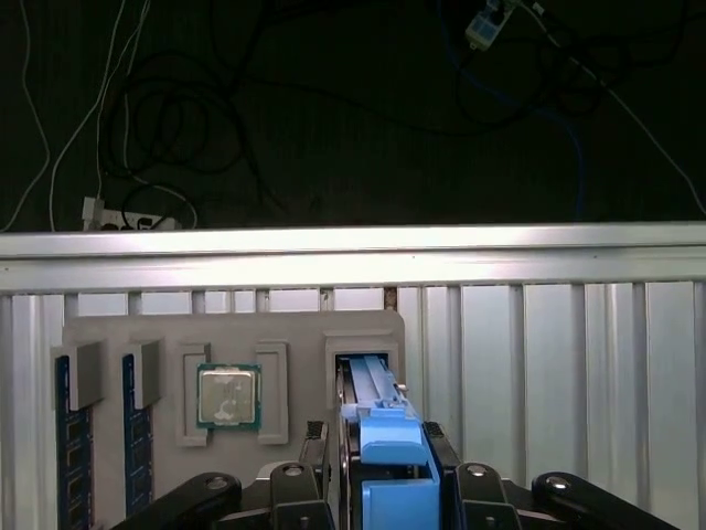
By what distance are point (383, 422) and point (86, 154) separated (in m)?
1.25

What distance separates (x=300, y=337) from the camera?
0.865 ft

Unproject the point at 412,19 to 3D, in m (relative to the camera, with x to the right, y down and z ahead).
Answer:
(0.152, -0.650, 1.120)

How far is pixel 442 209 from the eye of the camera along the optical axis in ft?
3.70

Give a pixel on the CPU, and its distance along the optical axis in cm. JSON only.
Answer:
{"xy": [228, 395], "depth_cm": 25.0}

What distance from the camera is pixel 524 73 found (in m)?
1.13

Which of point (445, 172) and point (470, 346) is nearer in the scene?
point (470, 346)

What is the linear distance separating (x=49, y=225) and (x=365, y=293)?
1156 millimetres

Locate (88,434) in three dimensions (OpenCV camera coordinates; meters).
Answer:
(-0.157, 0.097, 0.256)

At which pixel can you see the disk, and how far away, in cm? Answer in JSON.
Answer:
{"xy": [374, 387], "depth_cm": 17.8}

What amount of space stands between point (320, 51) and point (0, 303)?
3.408 feet

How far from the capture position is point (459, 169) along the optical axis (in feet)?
3.70

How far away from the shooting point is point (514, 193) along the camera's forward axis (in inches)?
44.57

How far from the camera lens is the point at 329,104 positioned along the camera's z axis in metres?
1.12

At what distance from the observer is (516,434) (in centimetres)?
27.4

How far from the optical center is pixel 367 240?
0.27 m

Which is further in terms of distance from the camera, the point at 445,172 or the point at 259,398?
the point at 445,172

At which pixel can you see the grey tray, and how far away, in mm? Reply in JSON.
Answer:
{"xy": [299, 332], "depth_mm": 264}

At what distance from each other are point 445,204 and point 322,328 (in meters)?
0.92
